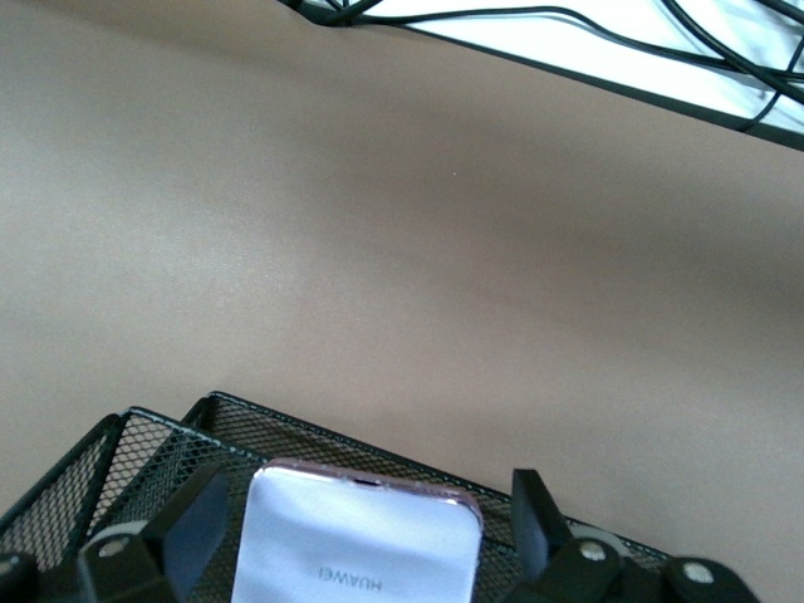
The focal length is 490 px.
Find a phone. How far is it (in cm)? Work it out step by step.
Location: (333, 534)
Edges: (242, 528), (477, 563)
Size in the image = √((477 − 242)² + (563 − 528)²) = 238 px
Physical size ≈ 7.4 cm
Distance from the camera = focal length × physical size ÷ size in the image = 490 × 7.4 ÷ 238 = 15.2 cm
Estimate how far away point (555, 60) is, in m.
0.253
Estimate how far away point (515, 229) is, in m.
0.244
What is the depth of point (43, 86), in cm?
25.6
